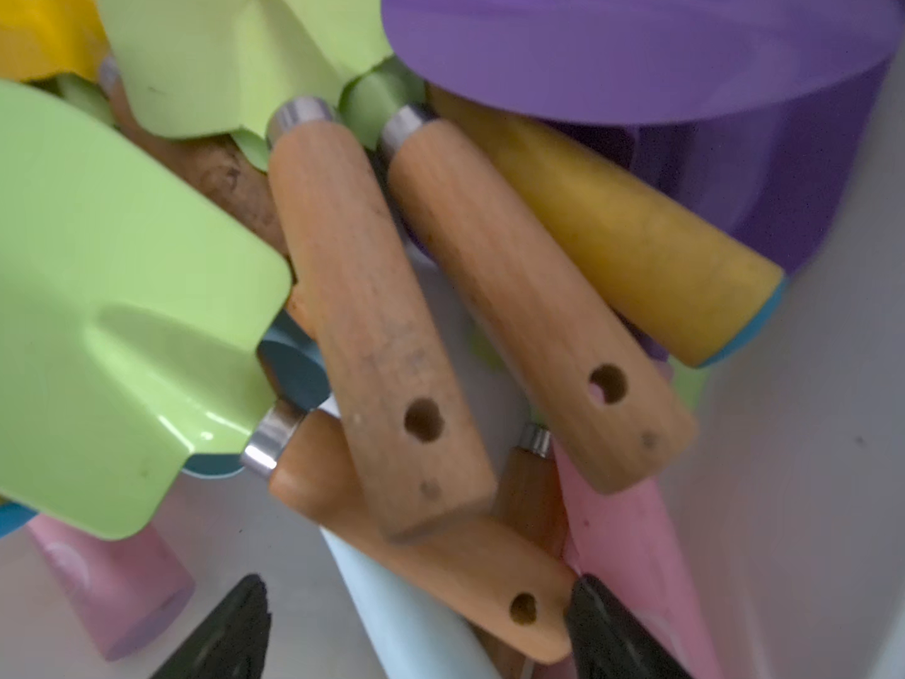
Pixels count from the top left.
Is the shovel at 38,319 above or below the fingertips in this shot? above
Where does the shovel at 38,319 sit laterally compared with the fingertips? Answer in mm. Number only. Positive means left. +80
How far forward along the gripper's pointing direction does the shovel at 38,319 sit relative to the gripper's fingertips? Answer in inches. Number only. 0.7
